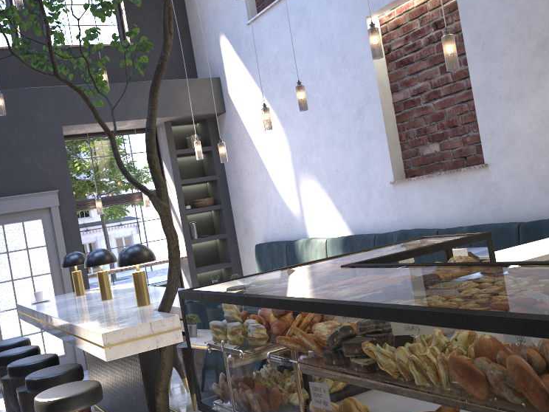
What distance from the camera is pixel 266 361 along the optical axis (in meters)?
1.88

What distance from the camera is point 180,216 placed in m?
9.11

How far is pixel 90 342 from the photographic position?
3705 millimetres

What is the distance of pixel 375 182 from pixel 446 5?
179 cm

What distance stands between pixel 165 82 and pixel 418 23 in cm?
402

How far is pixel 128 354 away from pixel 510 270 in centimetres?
243

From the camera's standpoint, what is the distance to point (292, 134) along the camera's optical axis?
7.73 metres

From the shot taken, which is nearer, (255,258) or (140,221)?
(255,258)

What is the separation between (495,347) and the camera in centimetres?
110

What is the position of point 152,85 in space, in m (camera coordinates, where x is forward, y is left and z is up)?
(3.85, 0.72, 0.71)

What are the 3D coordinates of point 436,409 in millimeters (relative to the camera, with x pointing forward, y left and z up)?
(1253, -311, -391)

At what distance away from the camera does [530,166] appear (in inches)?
191

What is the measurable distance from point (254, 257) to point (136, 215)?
1.77 meters

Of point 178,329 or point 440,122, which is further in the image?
point 440,122

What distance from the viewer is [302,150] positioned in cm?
760

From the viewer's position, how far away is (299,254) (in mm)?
7638

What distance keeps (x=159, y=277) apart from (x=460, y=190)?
511 centimetres

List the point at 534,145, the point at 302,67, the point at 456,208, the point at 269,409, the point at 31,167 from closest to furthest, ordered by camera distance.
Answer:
the point at 269,409
the point at 534,145
the point at 456,208
the point at 302,67
the point at 31,167

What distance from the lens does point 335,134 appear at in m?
6.97

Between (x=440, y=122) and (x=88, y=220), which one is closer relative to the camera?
(x=440, y=122)

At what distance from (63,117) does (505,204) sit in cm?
547

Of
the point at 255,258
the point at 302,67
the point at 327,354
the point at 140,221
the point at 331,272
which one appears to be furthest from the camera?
the point at 140,221

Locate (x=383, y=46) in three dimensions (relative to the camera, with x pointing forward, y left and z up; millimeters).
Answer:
(6309, -1049, 1539)
